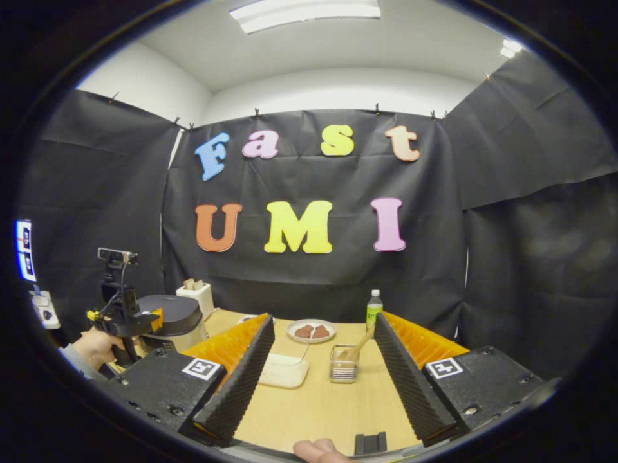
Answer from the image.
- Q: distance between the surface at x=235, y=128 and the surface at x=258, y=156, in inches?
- ~13.1 inches
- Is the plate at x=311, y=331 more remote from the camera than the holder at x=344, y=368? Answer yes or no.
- yes
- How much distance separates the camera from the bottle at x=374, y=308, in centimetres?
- ~68.5 centimetres
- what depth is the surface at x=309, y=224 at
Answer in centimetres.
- ~103.9 centimetres
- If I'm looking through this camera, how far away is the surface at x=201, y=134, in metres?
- ~1.163 metres
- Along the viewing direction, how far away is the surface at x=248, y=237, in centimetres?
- ~106.4 centimetres
